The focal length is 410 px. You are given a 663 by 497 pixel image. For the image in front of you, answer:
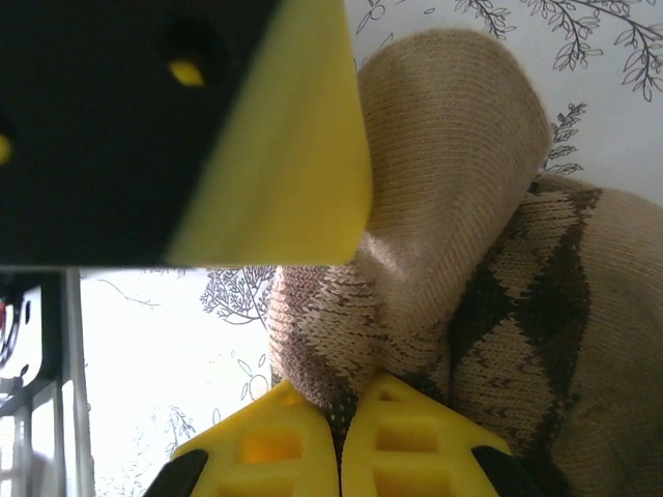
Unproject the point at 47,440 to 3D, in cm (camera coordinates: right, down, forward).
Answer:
(-14.8, 9.9, 20.5)

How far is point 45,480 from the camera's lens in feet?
0.648

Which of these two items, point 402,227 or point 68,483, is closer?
point 402,227

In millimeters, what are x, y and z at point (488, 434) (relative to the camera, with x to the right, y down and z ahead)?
(25, 31, 66)

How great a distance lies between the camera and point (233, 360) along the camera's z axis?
0.498ft

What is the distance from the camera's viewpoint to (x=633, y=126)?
0.101 metres

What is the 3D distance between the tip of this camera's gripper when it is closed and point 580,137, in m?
0.093

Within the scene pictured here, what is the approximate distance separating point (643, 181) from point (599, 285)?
0.040m

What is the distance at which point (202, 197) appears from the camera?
0.111 ft

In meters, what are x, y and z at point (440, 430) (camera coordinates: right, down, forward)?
(0.018, 0.031, 0.068)

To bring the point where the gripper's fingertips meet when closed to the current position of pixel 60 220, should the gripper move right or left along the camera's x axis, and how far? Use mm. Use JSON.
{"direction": "left", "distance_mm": 21}

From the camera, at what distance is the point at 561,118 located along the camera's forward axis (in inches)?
4.38

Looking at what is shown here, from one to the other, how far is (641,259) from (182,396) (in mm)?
157

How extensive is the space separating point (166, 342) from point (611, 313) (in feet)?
0.535

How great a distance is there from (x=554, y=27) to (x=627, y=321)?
92 millimetres

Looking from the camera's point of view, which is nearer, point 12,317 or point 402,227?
point 402,227

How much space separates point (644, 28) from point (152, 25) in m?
0.128

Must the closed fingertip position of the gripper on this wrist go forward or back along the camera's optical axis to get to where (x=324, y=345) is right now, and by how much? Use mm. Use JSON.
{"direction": "back", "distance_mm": 17}

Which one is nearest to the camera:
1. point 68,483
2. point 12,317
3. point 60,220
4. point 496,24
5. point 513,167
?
point 60,220

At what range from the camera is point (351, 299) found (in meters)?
0.075

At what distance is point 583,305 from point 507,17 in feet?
0.328

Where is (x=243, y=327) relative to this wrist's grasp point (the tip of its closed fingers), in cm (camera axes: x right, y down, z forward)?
(-3.6, -0.5, 6.0)

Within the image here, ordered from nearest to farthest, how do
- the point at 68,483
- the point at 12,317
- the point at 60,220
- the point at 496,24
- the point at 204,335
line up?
the point at 60,220 < the point at 496,24 < the point at 204,335 < the point at 68,483 < the point at 12,317

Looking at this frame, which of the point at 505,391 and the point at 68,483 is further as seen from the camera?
the point at 68,483

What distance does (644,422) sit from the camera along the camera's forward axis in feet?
0.260

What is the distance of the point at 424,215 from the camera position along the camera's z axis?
0.066 m

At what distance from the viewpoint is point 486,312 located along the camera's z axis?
0.273 feet
